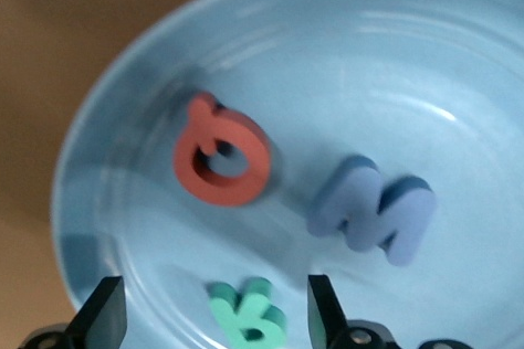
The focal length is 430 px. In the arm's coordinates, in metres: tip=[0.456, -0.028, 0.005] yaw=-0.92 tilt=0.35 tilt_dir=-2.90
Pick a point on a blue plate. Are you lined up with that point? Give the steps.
Blue plate: pixel (507, 67)
Spot straight below the gripper: (218, 284)
Gap right in the picture ≈ 0.085 m
Gap up in the picture ≈ 0.091 m
Picture right, in the arm's axes = (cos(yaw), sin(yaw)) = (cos(-0.92), sin(-0.92)) = (0.606, -0.796)
Picture up, in the arm's axes = (-sin(yaw), cos(yaw)) = (0.796, 0.606)
Move = gap right × picture right + gap up × picture up = 0.085 × (0.606, -0.796) + 0.091 × (0.796, 0.606) = (0.124, -0.013) m
New position = tip + move = (0.456, -0.028) + (0.124, -0.013) = (0.580, -0.041) m
Length of the move = √(0.124² + (-0.013)²) = 0.125 m
Lined up (within 0.02 m)? 0.125 ≥ 0.02, so no
